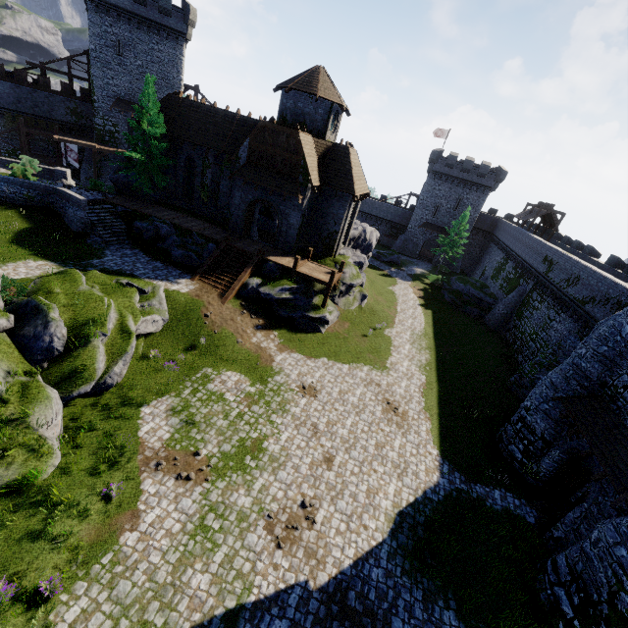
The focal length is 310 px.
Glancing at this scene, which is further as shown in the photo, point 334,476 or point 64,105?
point 64,105

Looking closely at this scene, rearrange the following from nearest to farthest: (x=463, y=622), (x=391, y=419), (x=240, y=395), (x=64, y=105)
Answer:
(x=463, y=622) → (x=240, y=395) → (x=391, y=419) → (x=64, y=105)

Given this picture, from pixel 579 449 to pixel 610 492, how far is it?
9.01 ft

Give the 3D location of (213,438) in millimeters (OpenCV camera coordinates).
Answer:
(-4594, 5670, 14344)

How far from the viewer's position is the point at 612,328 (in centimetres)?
1544

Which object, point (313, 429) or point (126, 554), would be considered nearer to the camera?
point (126, 554)

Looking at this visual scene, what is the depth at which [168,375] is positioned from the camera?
16891mm

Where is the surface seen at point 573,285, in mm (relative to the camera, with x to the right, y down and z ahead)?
(20884, -2329, 25266)

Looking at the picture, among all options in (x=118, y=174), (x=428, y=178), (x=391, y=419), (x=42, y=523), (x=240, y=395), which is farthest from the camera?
(x=428, y=178)

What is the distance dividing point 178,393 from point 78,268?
37.1 ft

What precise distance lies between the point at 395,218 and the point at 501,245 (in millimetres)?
19061

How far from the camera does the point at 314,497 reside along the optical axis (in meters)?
13.2

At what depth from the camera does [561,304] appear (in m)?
26.4

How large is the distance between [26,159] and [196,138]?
16.0 m

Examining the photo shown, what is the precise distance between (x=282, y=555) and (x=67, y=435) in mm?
9675

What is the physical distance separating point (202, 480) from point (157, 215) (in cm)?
2219

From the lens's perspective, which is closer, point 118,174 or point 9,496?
point 9,496

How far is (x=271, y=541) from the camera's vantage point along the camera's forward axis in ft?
37.3

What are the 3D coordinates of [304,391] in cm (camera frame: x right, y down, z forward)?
(-55, 453, 1848)

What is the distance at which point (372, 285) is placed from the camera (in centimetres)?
3494

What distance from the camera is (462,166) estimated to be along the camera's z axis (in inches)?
1935

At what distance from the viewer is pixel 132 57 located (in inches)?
1473

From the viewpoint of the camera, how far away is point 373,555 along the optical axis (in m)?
11.9
